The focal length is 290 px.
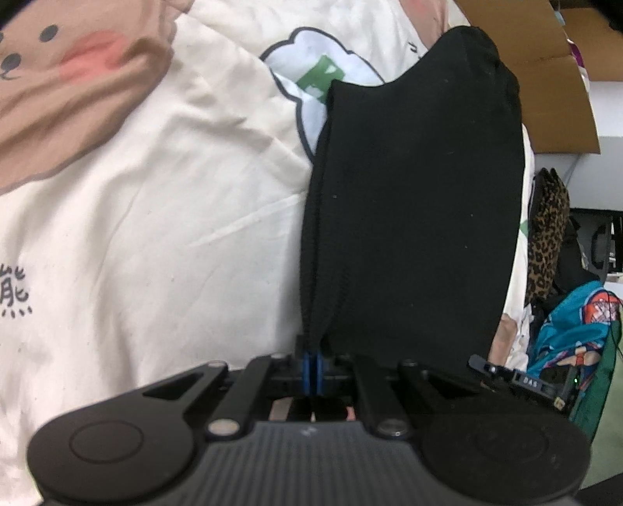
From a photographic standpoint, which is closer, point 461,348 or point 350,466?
point 350,466

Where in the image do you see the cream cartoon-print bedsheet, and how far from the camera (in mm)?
(164, 202), 114 mm

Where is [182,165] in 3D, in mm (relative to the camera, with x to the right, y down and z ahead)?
(-61, -47, 117)

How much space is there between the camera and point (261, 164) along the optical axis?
0.457 ft

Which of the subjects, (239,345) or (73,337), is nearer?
(73,337)

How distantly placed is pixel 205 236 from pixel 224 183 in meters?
0.027

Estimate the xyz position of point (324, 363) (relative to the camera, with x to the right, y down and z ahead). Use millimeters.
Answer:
(5, 38, 107)

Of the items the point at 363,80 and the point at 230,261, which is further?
the point at 363,80

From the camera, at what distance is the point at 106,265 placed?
10.1 cm

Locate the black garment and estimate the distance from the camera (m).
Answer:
(413, 202), 0.200 m

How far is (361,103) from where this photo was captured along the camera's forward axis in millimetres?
168

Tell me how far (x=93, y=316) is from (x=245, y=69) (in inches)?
5.68

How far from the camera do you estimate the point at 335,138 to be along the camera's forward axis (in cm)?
15.8

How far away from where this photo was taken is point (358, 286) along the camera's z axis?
0.175 meters

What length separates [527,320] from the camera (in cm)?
47.8

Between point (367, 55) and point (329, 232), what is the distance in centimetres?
15.9

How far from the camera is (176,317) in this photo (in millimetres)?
121

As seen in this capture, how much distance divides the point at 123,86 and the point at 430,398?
16.7 cm

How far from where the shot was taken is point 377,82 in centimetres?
18.6
